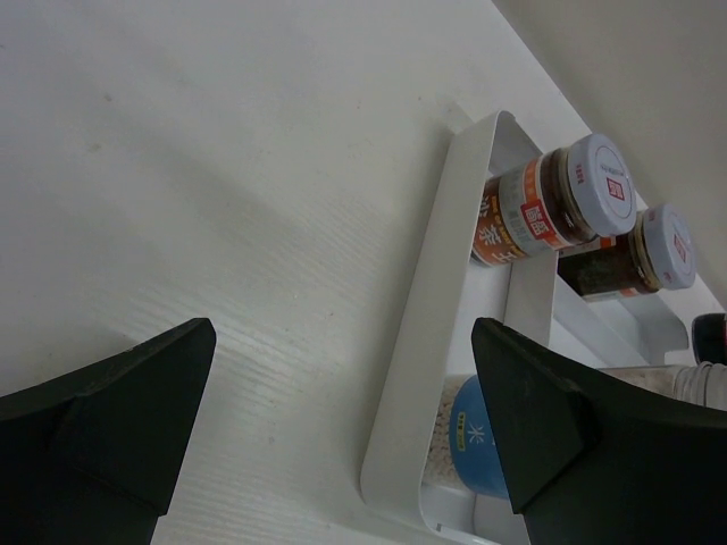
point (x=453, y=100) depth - 0.346 m
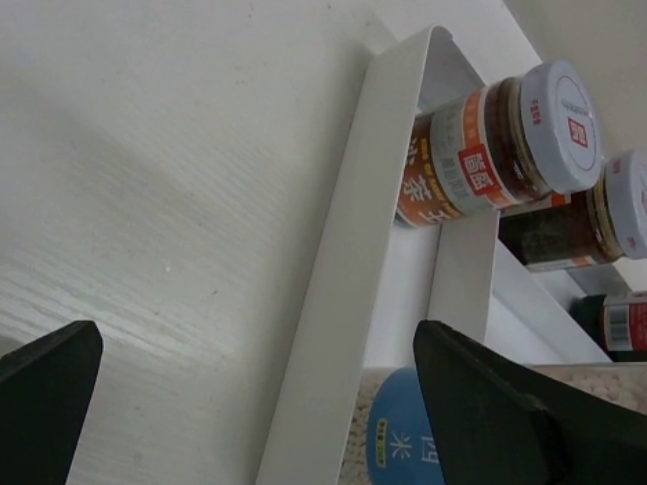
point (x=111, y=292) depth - 0.181 m
